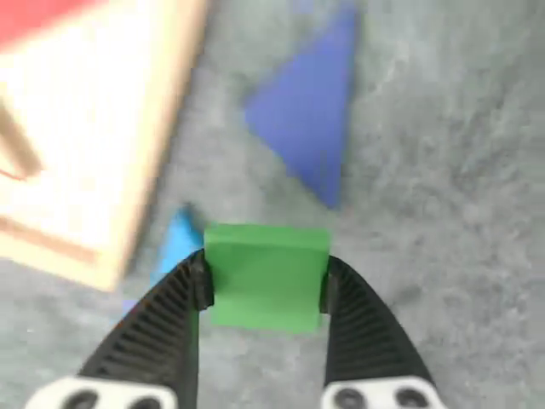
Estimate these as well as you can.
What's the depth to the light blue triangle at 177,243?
143 millimetres
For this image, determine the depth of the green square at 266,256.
116 millimetres
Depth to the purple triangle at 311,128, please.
127 millimetres
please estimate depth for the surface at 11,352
171 millimetres
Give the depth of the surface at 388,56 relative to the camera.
125 millimetres
